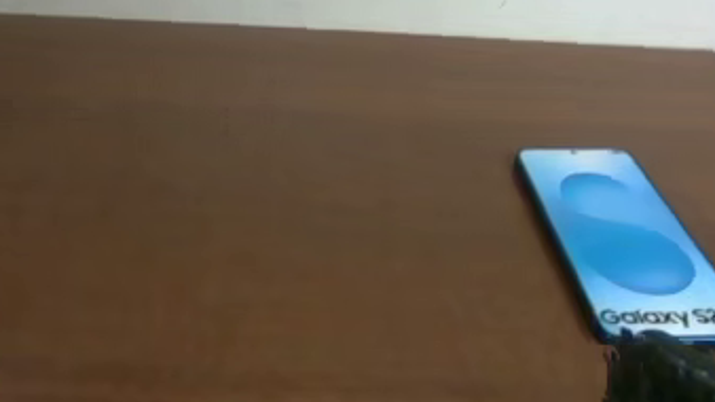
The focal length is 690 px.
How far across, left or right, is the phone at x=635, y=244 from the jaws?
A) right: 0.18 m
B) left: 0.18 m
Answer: A)
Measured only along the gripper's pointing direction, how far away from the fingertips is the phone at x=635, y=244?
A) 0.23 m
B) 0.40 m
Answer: A)
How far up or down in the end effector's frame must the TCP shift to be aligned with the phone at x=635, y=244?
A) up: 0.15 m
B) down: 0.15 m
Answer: B)
